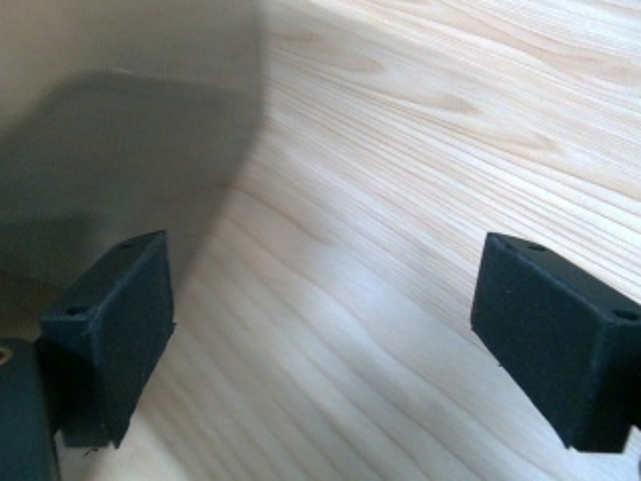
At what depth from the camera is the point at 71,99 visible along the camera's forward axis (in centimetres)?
21.0

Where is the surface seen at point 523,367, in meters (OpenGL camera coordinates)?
(0.039, -0.025, -0.088)

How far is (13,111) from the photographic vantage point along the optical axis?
0.678 ft

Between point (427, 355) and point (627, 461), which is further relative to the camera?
point (427, 355)

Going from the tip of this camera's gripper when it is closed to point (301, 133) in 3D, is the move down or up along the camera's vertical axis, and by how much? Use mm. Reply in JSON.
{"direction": "up", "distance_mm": 54}

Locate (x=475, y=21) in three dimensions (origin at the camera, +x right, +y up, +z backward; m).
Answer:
(0.081, 0.115, -0.235)

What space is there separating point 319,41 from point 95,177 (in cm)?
13.4

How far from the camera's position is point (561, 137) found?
0.613 ft

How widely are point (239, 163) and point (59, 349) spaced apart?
0.130 meters

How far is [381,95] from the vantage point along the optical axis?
0.674 feet

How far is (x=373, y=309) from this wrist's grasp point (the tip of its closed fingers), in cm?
4.2

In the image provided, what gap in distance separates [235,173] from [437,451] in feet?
0.407

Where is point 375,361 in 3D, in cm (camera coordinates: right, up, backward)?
(1.7, -3.7, -13.6)

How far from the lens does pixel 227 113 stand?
0.201m

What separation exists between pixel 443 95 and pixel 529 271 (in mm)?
138

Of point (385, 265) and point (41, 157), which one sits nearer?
point (385, 265)

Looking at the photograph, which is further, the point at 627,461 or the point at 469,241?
the point at 469,241

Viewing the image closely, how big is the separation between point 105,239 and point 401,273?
0.113 metres

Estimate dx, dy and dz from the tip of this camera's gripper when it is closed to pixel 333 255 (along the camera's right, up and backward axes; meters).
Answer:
(0.006, 0.001, -0.045)

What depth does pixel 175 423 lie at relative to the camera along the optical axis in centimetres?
12.6

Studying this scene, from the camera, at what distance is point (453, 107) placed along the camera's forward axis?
0.653 feet

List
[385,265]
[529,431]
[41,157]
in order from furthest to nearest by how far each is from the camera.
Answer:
[41,157]
[385,265]
[529,431]

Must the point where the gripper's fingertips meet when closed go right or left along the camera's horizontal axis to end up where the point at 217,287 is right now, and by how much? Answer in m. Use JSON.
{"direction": "left", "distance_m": 0.035}

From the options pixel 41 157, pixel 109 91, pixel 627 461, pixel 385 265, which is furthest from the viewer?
pixel 109 91

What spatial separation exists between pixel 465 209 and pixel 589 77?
99 mm

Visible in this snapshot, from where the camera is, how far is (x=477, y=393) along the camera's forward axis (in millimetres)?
131

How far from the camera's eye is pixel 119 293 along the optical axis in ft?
0.236
